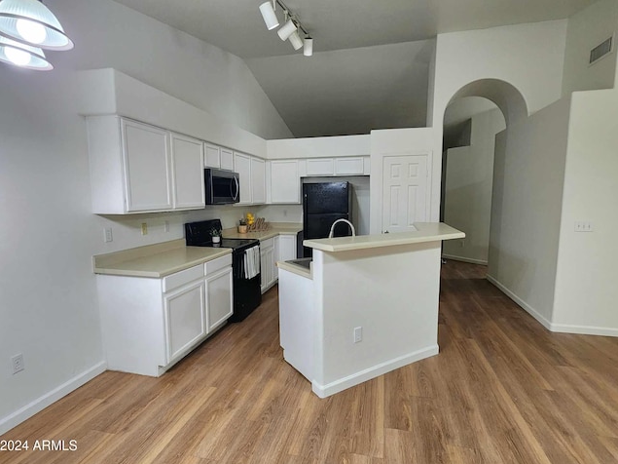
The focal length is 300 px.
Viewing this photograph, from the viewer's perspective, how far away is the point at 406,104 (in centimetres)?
581

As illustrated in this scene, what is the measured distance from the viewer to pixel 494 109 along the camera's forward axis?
6168 millimetres

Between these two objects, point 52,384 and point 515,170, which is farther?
point 515,170

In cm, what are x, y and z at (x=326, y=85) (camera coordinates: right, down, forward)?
(31, -255, 527)

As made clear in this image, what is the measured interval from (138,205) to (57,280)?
2.48ft

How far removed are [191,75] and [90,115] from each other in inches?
60.5

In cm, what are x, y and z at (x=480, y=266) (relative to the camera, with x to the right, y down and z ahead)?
(348, 70, 613)

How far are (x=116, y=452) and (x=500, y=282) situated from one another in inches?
194

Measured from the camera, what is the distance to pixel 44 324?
2.10 metres

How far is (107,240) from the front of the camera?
2.52 m

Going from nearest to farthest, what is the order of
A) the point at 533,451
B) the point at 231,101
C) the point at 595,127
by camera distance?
the point at 533,451 < the point at 595,127 < the point at 231,101

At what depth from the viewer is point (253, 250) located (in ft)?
12.0

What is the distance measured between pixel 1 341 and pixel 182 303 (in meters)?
1.07

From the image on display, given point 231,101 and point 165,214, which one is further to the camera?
point 231,101

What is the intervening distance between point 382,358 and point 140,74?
3284 millimetres

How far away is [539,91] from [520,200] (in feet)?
4.42

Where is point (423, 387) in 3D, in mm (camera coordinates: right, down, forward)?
(860, 1162, 2258)

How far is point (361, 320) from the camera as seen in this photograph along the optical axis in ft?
7.50

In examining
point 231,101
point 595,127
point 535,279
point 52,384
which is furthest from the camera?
point 231,101

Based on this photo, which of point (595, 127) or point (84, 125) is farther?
point (595, 127)

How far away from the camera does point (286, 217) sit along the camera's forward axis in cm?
567

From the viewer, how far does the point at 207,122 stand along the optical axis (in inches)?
132

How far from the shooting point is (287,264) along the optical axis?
247 centimetres
